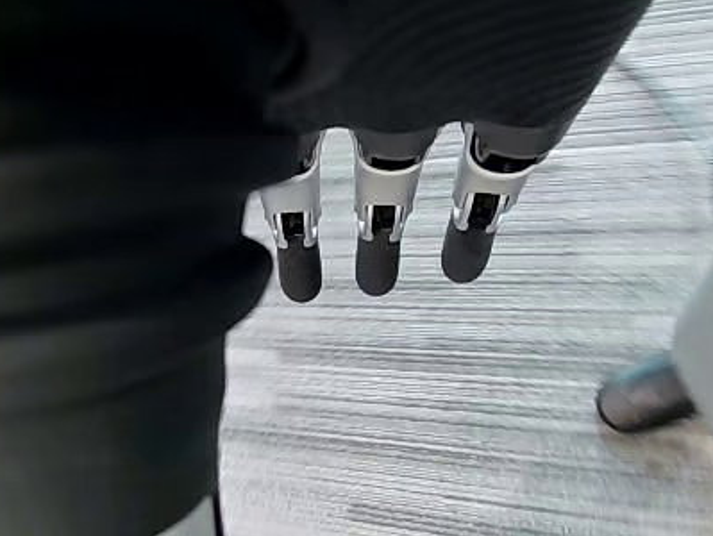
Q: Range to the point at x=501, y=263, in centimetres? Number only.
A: 57.0
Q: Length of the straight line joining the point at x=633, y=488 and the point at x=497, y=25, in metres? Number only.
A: 0.537
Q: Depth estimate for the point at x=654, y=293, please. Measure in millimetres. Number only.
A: 524
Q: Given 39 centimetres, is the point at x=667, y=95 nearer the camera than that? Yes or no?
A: No
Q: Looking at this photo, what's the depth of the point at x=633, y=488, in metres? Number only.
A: 0.493
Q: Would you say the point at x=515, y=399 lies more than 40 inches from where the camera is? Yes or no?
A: No
